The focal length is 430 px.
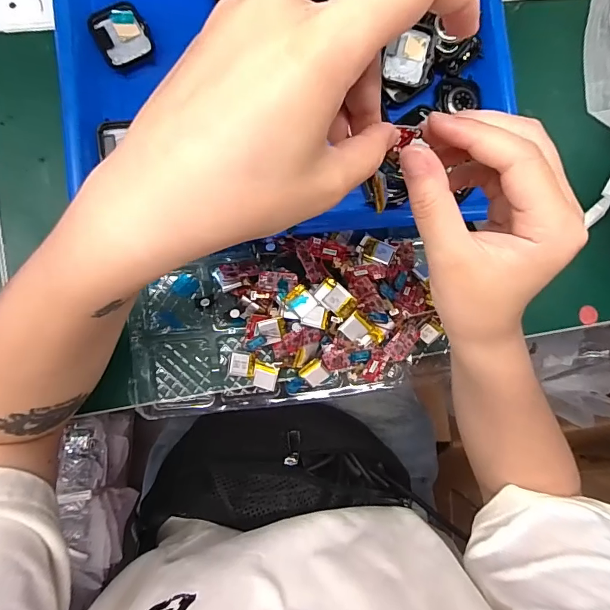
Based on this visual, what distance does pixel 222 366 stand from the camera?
1.096 ft

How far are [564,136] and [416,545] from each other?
0.358 meters

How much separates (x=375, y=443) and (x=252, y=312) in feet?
0.830

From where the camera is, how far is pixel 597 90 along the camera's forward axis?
375mm

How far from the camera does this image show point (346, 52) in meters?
0.128

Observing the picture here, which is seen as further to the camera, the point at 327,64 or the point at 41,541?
the point at 41,541

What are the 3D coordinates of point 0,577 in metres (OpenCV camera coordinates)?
(-0.144, 0.129, 0.205)

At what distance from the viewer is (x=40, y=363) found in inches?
7.82

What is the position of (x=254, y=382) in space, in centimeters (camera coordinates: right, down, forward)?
(-3.9, 6.0, 33.4)

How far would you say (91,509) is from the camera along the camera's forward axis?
2.674 ft

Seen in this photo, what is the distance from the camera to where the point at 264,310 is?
326mm

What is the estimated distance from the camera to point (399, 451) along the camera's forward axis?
50.0cm

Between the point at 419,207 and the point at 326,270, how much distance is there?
0.430 ft

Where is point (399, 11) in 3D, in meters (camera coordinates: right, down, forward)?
(0.028, -0.086, 0.127)

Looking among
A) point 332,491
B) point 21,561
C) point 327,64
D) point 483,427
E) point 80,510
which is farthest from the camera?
point 80,510

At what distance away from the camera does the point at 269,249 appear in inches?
12.28

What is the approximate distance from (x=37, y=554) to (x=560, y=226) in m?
0.301

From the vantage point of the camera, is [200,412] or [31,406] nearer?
[31,406]

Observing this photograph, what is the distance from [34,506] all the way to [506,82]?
1.384ft

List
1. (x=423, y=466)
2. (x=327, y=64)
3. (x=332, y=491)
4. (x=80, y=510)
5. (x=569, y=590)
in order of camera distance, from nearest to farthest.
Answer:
(x=327, y=64), (x=569, y=590), (x=332, y=491), (x=423, y=466), (x=80, y=510)

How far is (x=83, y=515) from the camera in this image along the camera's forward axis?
2.641 ft

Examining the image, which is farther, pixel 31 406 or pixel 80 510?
pixel 80 510
